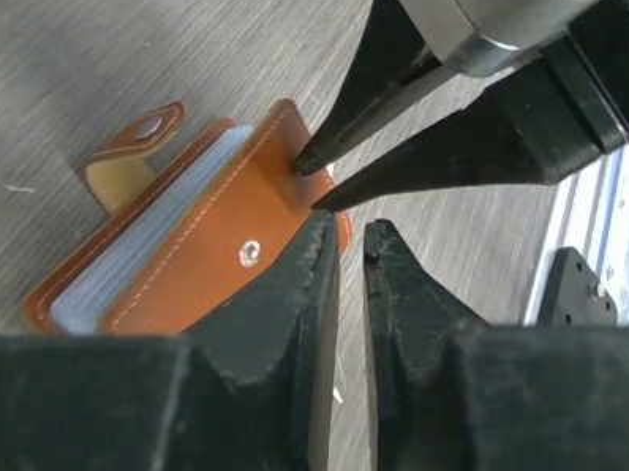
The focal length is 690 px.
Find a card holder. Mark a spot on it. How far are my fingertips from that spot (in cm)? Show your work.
Where the fingertips would meet: at (346, 228), depth ≈ 14.9 cm
Card holder: at (203, 228), depth ≈ 20.4 cm
Forward = object depth - fingertip depth = 20.4 - 14.9 = 5.5 cm
Right of the fingertips ≈ -4.4 cm
Down from the fingertips ≈ 0.6 cm
Distance = √(forward² + right² + down²) = √(5.5² + (-4.4)² + 0.6²) = 7.1 cm
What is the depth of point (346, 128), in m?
0.198
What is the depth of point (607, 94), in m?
0.136
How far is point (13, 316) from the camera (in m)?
0.193
